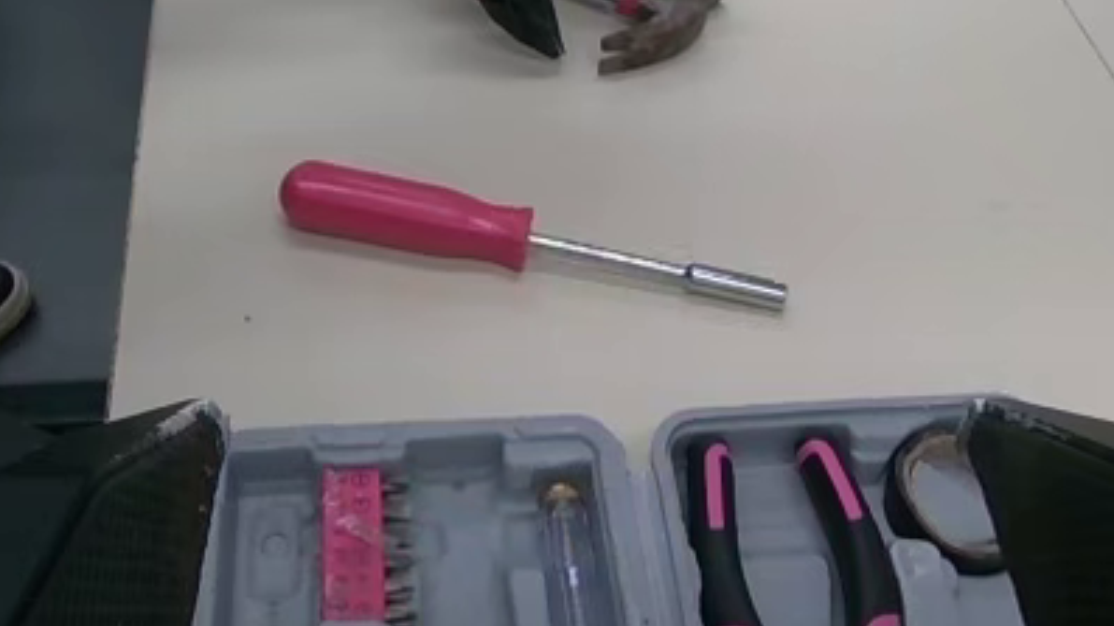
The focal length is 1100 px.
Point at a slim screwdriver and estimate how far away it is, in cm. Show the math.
Pixel: (329, 200)
Edge pixels: (280, 189), (786, 293)
Span in the image = sqrt((786 - 280)^2 + (293 - 189)^2) = 517 px
Physical span ≈ 17.2 cm
Depth = focal length * physical span / span in the image = 1100 * 17.2 / 517 = 36.6 cm
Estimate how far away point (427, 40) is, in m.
0.440
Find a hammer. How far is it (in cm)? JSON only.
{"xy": [666, 18], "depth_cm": 42.9}
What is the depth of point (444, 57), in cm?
43.5
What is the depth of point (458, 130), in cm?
41.1
